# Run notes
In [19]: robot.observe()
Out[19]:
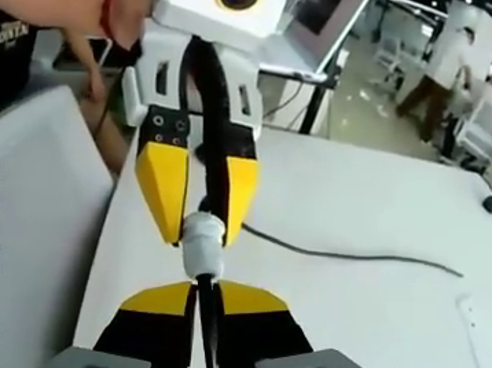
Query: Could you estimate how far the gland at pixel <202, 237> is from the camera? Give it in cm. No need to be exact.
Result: 13 cm
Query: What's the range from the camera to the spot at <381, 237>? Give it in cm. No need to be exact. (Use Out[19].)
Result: 48 cm
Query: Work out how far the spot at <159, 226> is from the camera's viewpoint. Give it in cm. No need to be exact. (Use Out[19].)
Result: 13 cm
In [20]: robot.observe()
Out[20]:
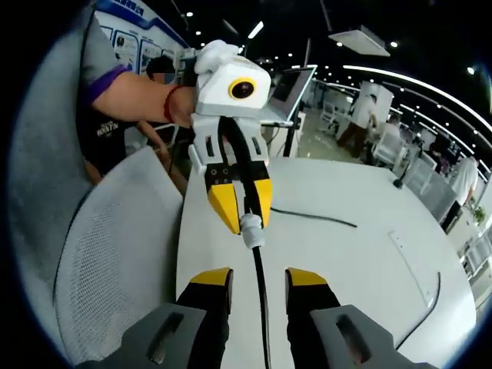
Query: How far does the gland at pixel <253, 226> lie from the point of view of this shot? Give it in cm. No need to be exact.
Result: 14 cm
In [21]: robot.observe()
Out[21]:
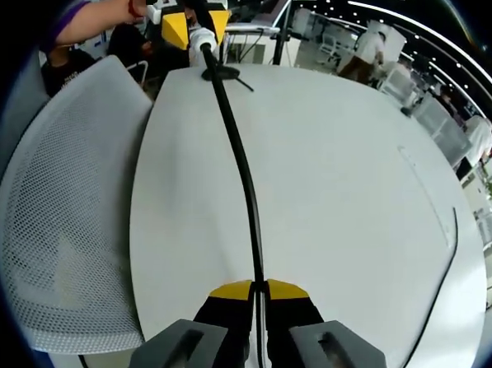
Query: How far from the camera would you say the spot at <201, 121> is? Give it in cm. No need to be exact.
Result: 28 cm
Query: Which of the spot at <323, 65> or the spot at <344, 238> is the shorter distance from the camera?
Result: The spot at <344, 238>
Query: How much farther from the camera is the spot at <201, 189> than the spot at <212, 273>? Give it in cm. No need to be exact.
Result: 5 cm
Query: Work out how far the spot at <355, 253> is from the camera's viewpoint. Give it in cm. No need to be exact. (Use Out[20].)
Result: 31 cm
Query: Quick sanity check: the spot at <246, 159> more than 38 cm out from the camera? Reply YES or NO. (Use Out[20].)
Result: NO
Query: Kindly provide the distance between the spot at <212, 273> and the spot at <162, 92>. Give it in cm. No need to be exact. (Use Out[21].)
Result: 41 cm
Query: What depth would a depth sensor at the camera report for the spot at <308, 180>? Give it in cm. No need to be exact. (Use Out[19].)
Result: 54 cm
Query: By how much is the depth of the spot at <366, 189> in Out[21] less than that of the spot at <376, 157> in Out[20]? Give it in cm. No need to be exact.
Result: 186 cm
